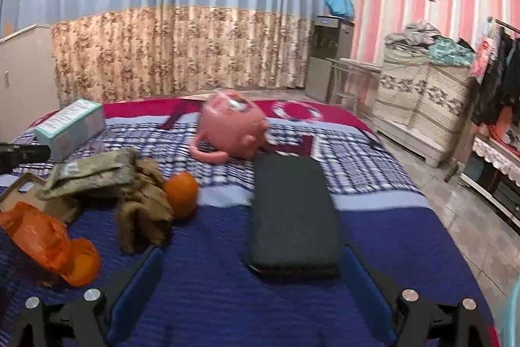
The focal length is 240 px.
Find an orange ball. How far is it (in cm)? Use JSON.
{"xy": [181, 189], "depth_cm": 20.1}
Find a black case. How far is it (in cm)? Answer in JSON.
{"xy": [297, 238], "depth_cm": 18.1}
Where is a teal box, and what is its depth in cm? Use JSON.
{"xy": [65, 131], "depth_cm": 26.0}
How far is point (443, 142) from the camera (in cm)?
135.8
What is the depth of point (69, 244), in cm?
14.3
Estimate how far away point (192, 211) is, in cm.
21.4
